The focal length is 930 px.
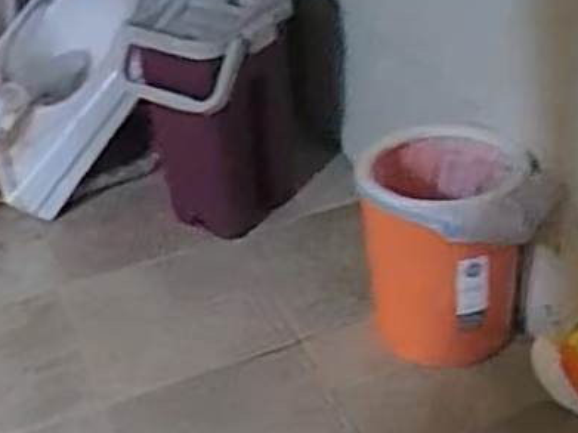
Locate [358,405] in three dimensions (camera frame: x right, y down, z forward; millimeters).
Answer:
(97, 263, 1293)

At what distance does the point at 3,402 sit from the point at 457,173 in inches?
27.76

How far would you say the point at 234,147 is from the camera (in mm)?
1696

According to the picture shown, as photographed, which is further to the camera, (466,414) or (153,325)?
(153,325)

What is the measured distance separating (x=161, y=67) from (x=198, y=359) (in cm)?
44.2

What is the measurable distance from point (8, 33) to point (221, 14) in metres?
0.698

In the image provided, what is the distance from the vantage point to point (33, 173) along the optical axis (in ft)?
5.633

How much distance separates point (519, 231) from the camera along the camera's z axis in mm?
1095

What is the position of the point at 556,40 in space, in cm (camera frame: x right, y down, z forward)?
(36.1, -23.8, 123.6)

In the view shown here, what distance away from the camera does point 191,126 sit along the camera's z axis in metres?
1.676

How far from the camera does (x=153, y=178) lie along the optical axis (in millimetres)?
1751

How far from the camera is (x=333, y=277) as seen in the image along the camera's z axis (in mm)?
1502

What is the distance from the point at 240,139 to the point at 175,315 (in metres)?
0.368

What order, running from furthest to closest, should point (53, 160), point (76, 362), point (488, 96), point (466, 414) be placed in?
point (53, 160) → point (488, 96) → point (76, 362) → point (466, 414)

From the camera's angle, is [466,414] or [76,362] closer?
[466,414]

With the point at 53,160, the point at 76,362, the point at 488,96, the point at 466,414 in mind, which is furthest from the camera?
the point at 53,160

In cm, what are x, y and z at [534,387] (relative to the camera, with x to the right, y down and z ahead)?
(32.4, 22.7, 122.0)

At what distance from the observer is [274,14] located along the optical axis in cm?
149.0

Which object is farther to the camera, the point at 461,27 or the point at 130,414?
the point at 461,27

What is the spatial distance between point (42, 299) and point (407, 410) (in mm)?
615

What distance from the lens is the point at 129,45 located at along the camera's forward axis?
1.425 m

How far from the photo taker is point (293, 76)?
5.117 feet

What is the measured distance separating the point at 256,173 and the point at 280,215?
0.104m
